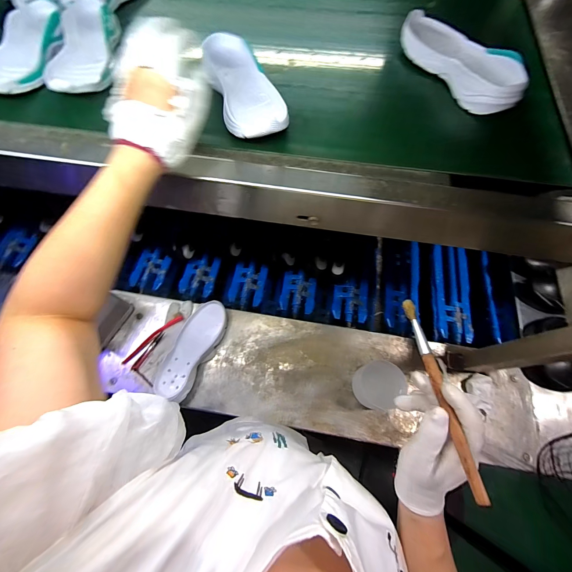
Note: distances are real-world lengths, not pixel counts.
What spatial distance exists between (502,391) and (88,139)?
0.92m

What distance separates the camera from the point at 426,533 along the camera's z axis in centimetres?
28.2

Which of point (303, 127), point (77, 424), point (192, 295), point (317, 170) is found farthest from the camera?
point (192, 295)

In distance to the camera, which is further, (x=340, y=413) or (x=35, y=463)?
(x=340, y=413)

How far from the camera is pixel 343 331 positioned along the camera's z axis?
2.179 feet

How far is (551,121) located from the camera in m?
0.40

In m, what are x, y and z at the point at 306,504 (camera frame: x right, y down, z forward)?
(0.019, 0.205, 0.256)

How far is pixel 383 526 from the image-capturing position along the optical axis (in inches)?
10.94

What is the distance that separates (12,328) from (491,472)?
1408 millimetres

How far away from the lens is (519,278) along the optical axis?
2.358ft

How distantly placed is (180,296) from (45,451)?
0.63 metres

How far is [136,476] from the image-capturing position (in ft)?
0.65

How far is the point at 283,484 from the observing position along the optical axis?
0.26 m

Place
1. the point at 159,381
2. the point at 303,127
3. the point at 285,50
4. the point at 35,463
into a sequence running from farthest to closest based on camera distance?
the point at 159,381
the point at 285,50
the point at 303,127
the point at 35,463

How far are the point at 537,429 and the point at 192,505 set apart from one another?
0.74 m

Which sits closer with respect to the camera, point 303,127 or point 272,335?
point 303,127

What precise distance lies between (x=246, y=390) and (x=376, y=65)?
0.67 metres

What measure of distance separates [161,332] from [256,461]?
1.588 feet

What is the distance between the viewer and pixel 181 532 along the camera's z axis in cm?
18.0

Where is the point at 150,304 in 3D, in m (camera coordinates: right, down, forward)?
(-0.350, 0.047, 0.706)

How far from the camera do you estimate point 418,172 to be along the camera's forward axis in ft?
1.23

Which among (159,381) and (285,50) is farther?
(159,381)

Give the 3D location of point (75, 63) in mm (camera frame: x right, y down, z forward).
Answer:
(-329, -347, 425)
